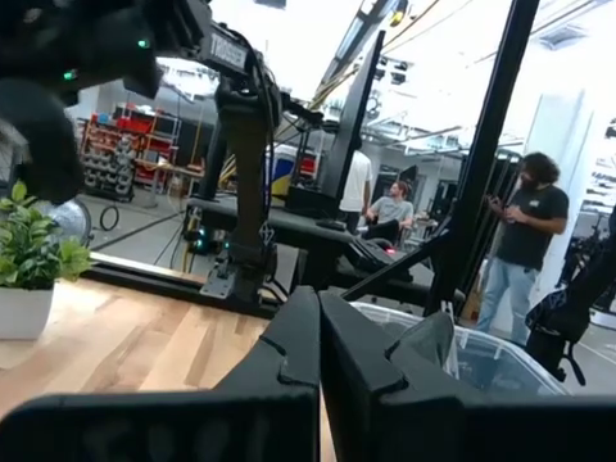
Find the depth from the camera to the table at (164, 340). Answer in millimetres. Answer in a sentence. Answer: The camera is separated from the table at (164, 340) by 614 millimetres.
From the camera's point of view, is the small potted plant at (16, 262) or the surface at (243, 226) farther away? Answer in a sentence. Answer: Comparing the small potted plant at (16, 262) and the surface at (243, 226), the more distant object is the surface at (243, 226).
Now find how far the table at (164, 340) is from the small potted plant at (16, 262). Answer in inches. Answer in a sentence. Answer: Between the small potted plant at (16, 262) and the table at (164, 340), the distance is 9.3 inches.
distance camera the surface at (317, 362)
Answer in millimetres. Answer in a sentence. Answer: The surface at (317, 362) appears at a camera distance of 73 millimetres.
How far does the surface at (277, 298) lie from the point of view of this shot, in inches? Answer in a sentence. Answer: The z-distance from the camera to the surface at (277, 298) is 34.0 inches.
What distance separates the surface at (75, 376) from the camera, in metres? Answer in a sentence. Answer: The surface at (75, 376) has a depth from the camera of 0.467 metres.
